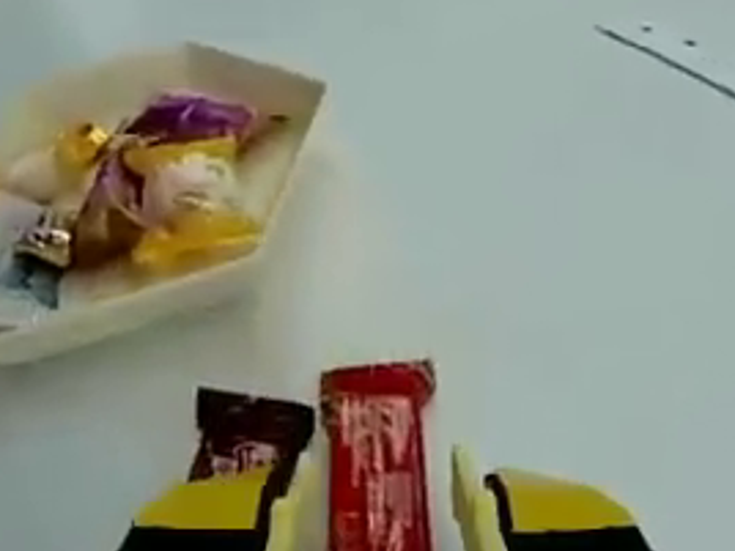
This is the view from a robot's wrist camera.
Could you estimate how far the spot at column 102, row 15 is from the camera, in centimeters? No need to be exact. 48 cm.
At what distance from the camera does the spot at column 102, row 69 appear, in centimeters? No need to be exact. 31 cm.
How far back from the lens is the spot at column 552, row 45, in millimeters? 354 mm.
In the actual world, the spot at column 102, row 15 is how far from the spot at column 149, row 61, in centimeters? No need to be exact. 25 cm.
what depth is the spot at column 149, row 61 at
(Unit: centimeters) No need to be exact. 31 cm.
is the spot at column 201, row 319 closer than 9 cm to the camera No.
